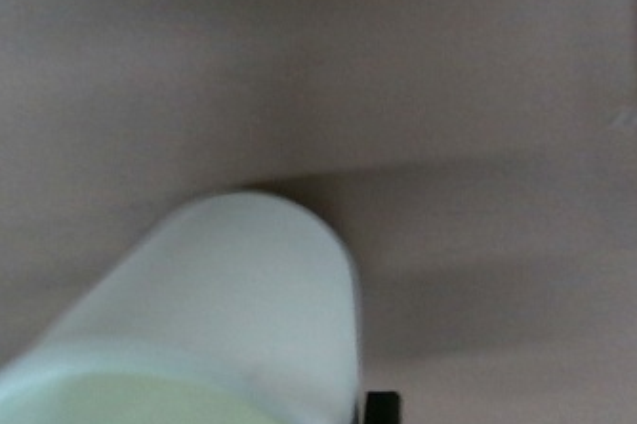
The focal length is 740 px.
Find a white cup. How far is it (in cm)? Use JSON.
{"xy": [210, 354], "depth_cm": 12.6}
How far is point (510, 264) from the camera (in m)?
0.20
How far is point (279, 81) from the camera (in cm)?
18.3
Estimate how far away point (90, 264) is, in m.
0.20
